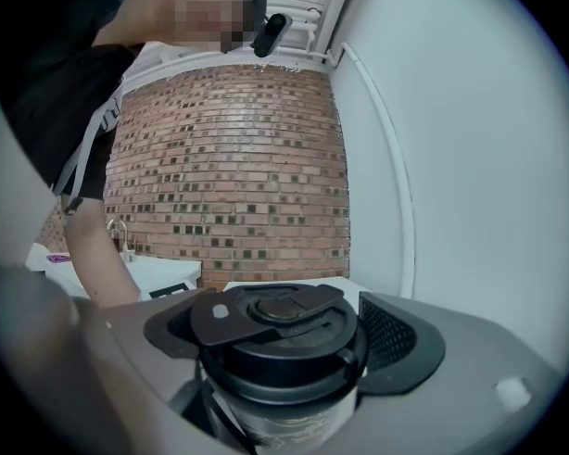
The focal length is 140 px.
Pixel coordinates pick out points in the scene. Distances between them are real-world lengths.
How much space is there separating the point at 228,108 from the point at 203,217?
0.75 metres

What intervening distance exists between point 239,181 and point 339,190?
1.901 ft

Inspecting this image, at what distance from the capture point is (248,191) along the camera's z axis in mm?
729

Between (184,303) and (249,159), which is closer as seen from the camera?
(184,303)

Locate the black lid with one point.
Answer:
(279, 334)

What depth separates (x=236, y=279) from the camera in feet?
2.30

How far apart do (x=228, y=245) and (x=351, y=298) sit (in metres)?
0.62

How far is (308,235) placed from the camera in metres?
0.75

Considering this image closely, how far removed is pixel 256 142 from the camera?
2.446 ft

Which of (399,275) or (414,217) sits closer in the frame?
(414,217)

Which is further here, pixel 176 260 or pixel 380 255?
pixel 176 260

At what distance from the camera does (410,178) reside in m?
0.38

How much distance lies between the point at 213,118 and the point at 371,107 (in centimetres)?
93.7

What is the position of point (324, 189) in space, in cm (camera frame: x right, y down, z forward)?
(23.3, -22.0, 77.8)

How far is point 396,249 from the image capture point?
454 millimetres

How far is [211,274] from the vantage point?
0.69 m

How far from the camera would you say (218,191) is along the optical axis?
0.71m

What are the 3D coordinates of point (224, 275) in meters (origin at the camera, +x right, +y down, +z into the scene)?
(-0.318, 0.257, 0.693)
